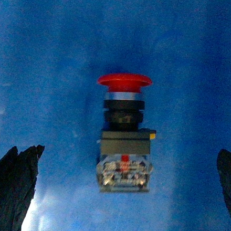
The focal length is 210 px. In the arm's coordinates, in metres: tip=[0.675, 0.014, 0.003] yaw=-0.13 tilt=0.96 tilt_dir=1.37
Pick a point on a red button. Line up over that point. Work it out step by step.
Red button: at (123, 131)
Where the gripper would land: (112, 169)
Offset right in the picture ≈ 0.008 m
Offset up in the picture ≈ 0.026 m
Picture right, in the arm's axes = (cos(yaw), sin(yaw)) = (cos(-0.13), sin(-0.13)) = (0.992, -0.130)
Picture up, in the arm's axes = (-sin(yaw), cos(yaw)) = (0.130, 0.992)
Move = offset right * picture right + offset up * picture up = 0.008 * (0.992, -0.130) + 0.026 * (0.130, 0.992) = (0.011, 0.025) m
Target = tip + move = (0.675, 0.014) + (0.011, 0.025) = (0.686, 0.039) m
Distance to move = sqrt(0.011^2 + 0.025^2) = 0.027 m
Lined up before the move (within 0.02 m)? 0.027 >= 0.02, so no
